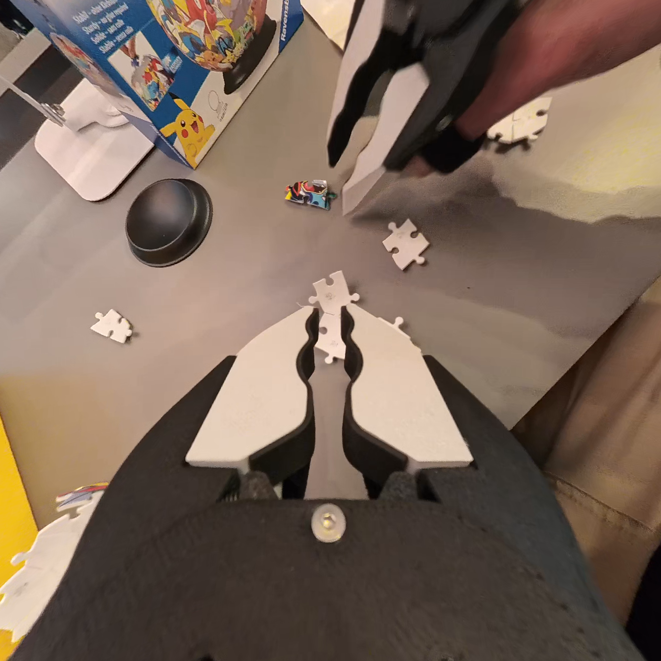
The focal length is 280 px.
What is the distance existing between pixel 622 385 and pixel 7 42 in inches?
129.31

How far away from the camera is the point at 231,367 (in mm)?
89

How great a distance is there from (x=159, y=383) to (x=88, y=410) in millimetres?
73

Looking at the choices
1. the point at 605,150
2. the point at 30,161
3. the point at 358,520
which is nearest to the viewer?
the point at 358,520

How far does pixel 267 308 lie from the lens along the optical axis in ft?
0.731

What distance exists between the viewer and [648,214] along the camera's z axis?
0.177 m

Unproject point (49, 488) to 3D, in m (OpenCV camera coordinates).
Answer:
(-0.235, 0.132, 0.231)

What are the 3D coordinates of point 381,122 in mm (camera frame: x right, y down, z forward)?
(27, -111, 147)

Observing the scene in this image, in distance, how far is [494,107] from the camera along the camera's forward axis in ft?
0.444

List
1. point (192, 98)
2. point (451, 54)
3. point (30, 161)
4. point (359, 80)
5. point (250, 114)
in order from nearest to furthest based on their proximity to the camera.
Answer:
point (451, 54) → point (359, 80) → point (192, 98) → point (250, 114) → point (30, 161)

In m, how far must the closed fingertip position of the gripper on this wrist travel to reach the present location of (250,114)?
0.249

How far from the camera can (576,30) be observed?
0.108 metres

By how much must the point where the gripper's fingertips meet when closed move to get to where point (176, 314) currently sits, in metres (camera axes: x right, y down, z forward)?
(-0.134, -0.004, 0.098)

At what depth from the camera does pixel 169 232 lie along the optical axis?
24.5 centimetres

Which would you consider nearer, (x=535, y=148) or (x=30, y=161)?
(x=535, y=148)

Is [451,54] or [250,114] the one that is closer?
[451,54]

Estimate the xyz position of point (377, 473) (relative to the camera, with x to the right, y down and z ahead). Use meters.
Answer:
(0.012, 0.036, 0.070)

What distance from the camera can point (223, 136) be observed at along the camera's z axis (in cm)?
27.2

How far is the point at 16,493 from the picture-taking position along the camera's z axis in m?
0.229

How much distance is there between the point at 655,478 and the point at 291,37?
17.85 inches

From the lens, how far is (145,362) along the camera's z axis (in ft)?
0.778

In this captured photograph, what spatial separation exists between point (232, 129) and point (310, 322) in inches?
10.41

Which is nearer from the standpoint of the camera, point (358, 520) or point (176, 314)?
point (358, 520)

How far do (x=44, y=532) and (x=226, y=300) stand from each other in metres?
0.176

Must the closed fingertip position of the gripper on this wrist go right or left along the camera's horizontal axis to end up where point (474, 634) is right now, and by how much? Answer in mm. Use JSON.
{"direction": "right", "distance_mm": 19}

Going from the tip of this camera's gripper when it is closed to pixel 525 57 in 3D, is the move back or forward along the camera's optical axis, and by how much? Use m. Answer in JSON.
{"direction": "back", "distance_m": 0.026}

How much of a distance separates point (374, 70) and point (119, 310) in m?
0.271
